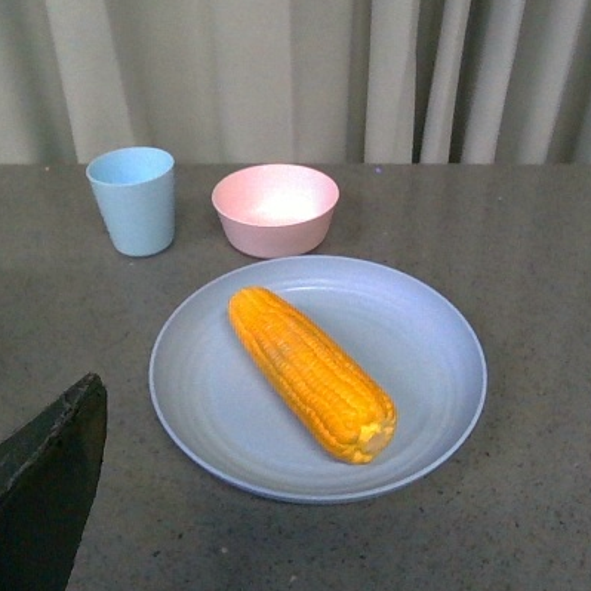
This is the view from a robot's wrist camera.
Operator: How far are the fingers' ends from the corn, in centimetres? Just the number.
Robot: 26.9
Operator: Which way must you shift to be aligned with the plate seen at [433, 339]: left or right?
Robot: right
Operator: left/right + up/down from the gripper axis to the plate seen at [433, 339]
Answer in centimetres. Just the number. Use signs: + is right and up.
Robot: 9.0, -20.5
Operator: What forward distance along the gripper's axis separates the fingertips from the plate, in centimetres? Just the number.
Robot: 27.4
